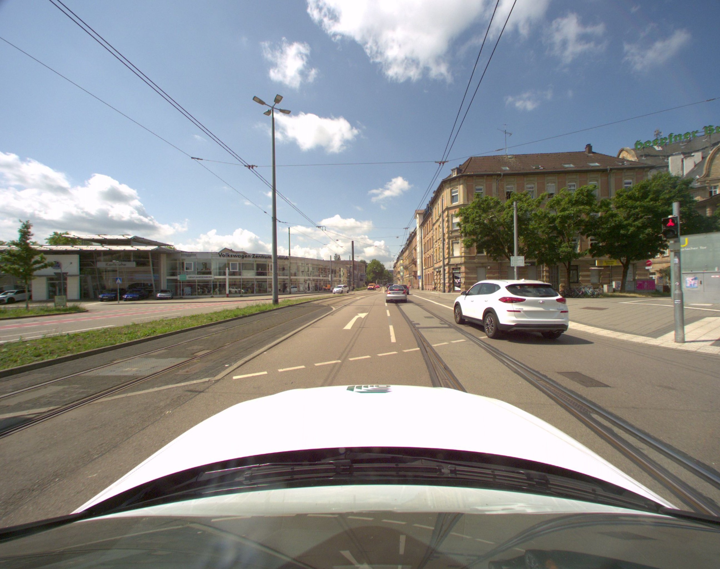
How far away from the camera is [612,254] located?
90.0 feet

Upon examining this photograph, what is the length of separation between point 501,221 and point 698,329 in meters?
21.2

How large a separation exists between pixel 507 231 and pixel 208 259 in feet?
141

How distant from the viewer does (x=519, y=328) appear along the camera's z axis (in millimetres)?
6470

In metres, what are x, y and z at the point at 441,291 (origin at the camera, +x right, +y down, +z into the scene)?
(11.71, 1.22, 41.13)

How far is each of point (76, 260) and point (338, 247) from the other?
124ft

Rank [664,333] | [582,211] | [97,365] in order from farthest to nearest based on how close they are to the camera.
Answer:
[582,211], [664,333], [97,365]

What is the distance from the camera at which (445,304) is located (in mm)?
20497

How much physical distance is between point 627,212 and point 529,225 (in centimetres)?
812

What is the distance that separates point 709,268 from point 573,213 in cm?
1053

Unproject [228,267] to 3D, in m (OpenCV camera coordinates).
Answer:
(-24.64, -2.76, 48.59)

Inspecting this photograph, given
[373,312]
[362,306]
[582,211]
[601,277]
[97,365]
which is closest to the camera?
[97,365]

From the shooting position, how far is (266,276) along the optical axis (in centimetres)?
5203

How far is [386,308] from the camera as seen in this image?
17.7m

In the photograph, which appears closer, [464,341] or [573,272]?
[464,341]

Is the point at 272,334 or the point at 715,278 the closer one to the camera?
the point at 272,334

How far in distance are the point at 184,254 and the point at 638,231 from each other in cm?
5685

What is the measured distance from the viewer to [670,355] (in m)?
5.68

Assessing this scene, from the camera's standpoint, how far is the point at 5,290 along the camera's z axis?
38.2m

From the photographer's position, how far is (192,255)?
42.7m

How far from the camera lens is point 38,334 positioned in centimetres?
1035

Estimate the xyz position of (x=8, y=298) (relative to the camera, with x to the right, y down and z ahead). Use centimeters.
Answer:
(-4548, 200, 3435)

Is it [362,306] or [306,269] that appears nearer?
[362,306]
